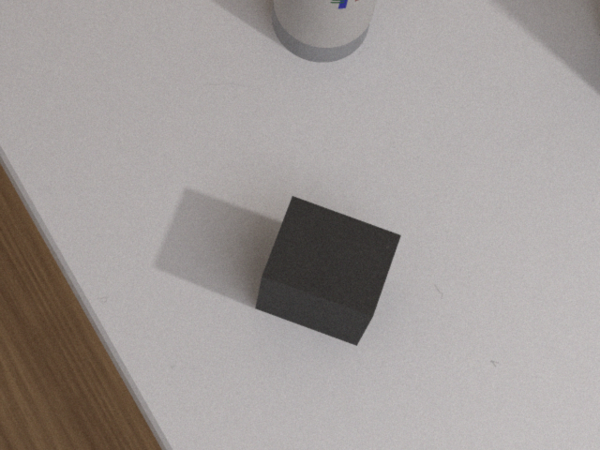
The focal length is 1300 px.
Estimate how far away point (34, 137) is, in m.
0.553
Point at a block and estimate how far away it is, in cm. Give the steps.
Location: (326, 271)
Edge pixels: (270, 251), (381, 291)
Size in pixels = √((381 − 270)² + (291 − 251)²) = 118 px
Actual size ≈ 4.4 cm
Depth = focal length × actual size ÷ size in pixels = 1300 × 4.4 ÷ 118 = 48.5 cm
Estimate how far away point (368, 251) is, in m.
0.499
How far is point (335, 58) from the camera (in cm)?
57.4
